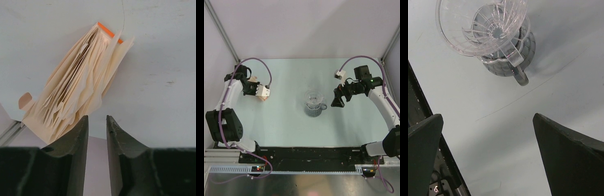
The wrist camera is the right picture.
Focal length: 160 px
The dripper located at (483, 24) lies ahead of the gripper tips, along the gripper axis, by 15.2 centimeters.
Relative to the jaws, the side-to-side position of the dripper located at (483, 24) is 0.7 centimeters to the left.
